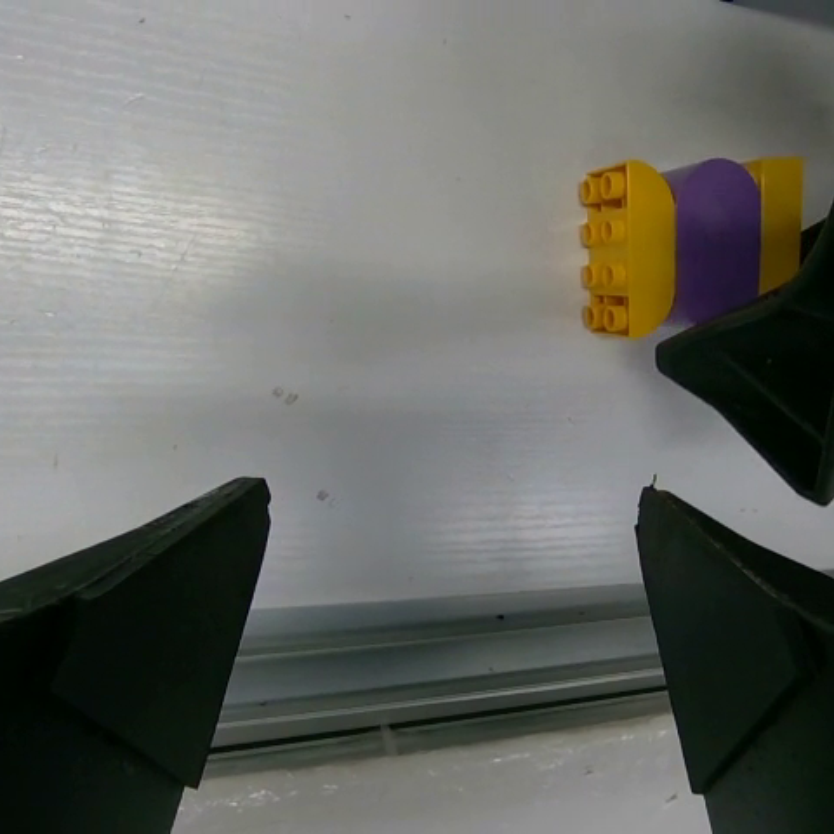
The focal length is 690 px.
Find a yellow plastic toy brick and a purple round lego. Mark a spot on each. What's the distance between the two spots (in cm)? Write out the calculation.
Yellow plastic toy brick: pixel (628, 235), depth ≈ 24.3 cm
Purple round lego: pixel (716, 195), depth ≈ 25.0 cm
Difference across the image ≈ 3.8 cm
Depth difference = 25.0 - 24.3 = 0.7 cm
Total distance = sqrt(difference across the image^2 + depth difference^2) = sqrt(3.8^2 + 0.7^2) = 3.9 cm
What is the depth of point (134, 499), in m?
0.238
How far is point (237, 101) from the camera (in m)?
0.224
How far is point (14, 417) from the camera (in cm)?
22.2
